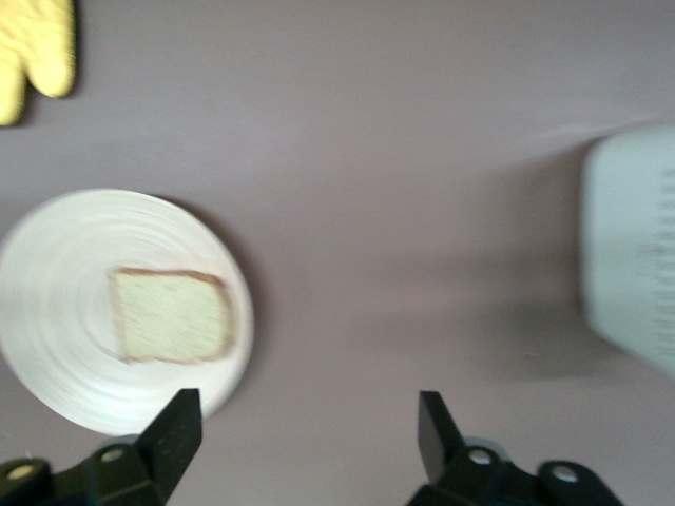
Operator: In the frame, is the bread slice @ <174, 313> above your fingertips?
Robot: Yes.
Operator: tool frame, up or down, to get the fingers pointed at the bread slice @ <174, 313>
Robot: Go down.
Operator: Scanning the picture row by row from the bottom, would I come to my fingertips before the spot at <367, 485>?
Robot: No.
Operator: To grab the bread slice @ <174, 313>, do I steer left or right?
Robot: Looks like left.
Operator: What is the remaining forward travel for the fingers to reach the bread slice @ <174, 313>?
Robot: About 0.318 meters.
